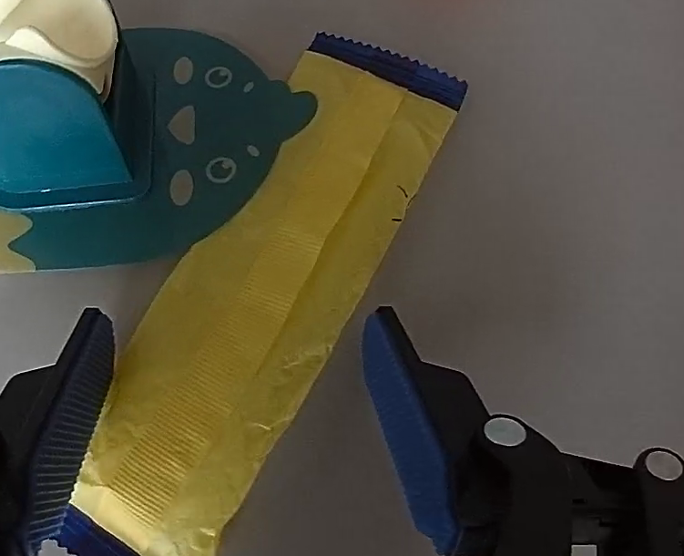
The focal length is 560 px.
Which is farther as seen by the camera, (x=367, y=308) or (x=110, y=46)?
(x=367, y=308)

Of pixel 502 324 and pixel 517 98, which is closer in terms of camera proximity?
pixel 502 324

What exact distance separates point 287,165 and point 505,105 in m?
0.072

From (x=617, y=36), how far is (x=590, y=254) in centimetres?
9.4

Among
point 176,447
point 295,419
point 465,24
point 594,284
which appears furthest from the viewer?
point 465,24

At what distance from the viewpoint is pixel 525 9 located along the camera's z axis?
17.7 centimetres

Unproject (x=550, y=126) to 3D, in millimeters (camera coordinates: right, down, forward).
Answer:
(66, -44, 161)

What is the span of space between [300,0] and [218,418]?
5.10 inches

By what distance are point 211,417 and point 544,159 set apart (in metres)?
0.116

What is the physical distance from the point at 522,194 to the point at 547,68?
51 mm

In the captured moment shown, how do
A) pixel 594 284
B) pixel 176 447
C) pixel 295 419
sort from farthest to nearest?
pixel 594 284 → pixel 295 419 → pixel 176 447

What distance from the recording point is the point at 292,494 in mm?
119

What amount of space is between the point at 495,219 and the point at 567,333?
0.036 meters

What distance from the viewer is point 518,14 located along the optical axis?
175mm

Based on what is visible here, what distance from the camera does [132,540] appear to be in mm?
100

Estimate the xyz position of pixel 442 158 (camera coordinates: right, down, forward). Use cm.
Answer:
(2.8, -3.2, 15.1)

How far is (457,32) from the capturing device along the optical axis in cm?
16.8

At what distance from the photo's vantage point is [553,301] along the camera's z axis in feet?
0.469

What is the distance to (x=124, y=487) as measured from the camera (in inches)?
3.92

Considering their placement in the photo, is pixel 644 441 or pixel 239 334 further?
pixel 644 441

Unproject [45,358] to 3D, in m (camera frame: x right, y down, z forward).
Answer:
(-0.069, 0.021, 0.119)

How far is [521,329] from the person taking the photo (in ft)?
0.456

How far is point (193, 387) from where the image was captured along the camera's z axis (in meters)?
0.107
